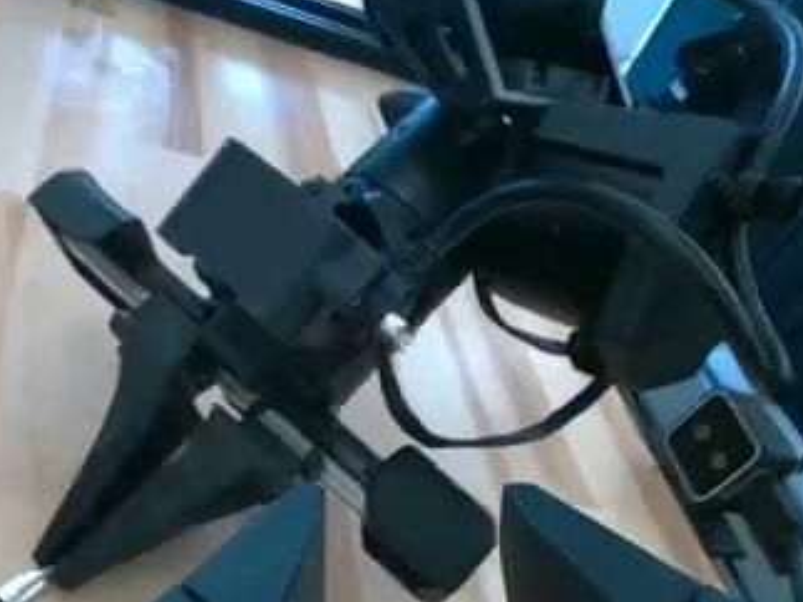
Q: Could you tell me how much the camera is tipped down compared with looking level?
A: roughly 32 deg
